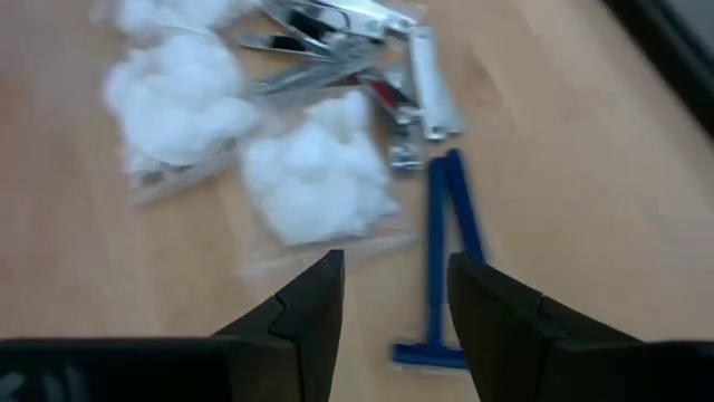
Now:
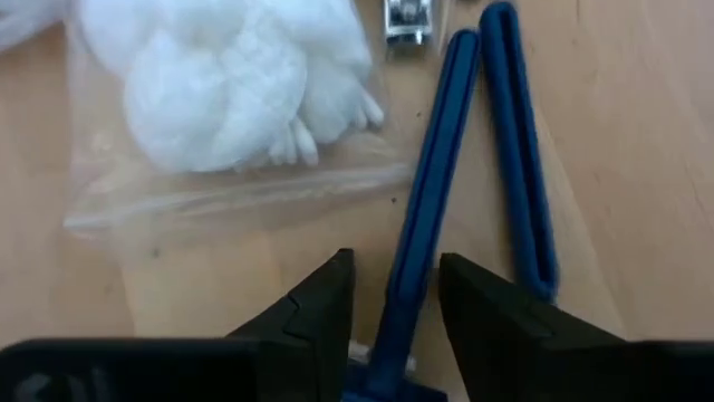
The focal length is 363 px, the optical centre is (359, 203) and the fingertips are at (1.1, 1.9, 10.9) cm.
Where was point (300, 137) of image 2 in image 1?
[358, 222]
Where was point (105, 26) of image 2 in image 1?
[261, 173]
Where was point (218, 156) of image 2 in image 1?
[319, 233]
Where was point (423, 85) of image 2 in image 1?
[417, 190]
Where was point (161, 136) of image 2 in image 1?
[290, 225]
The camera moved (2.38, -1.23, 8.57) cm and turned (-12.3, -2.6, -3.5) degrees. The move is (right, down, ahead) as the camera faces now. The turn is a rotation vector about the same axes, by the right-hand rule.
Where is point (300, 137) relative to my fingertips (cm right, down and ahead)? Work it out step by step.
Same point in image 1: (358, 222)
Lens distortion: small
With the camera's turn undone = (358, 222) rotated by (12.3, 2.6, 3.5) degrees = (376, 144)
Parallax in x = 376 - 300 = 76 px
Pixels from centre = 376 - 359 = 17 px
Depth = (focal length · move right - pixels from centre · move ahead) / parallax = (363 · 2.38 - 17 · 8.57) / 76 = (863.94 - 145.69) / 76 = 718.25 / 76 = 9.5 cm
Right of the camera = (x - centre x) · depth / focal length = (300 - 359) · 9.5 / 363 = -1.5 cm
Down from the camera = (y - centre y) · depth / focal length = (137 - 203) · 9.5 / 363 = -1.7 cm
From the fingertips = (right, down, depth) - fingertips = (-1.5, -1.7, 9.5) - (1.1, 1.9, 10.9) = (-2.6, -3.6, -1.4) cm
If I closed now, would that point be between the fingertips? no
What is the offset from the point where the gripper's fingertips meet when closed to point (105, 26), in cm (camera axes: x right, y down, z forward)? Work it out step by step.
Same point in image 1: (261, 173)
Lens distortion: small
With the camera's turn undone = (261, 173) rotated by (12.3, 2.6, 3.5) degrees = (279, 87)
Parallax in x = 279 - 105 = 174 px
Pixels from centre = 279 - 359 = -80 px
Depth = (focal length · move right - pixels from centre · move ahead) / parallax = (363 · 2.38 - (-80) · 8.57) / 174 = (863.94 - (-685.6)) / 174 = 1549.54 / 174 = 8.9 cm
Right of the camera = (x - centre x) · depth / focal length = (105 - 359) · 8.9 / 363 = -6.2 cm
Down from the camera = (y - centre y) · depth / focal length = (26 - 203) · 8.9 / 363 = -4.3 cm
From the fingertips = (right, down, depth) - fingertips = (-6.2, -4.3, 8.9) - (1.1, 1.9, 10.9) = (-7.3, -6.2, -2.0) cm
If I closed now, would that point be between the fingertips? no
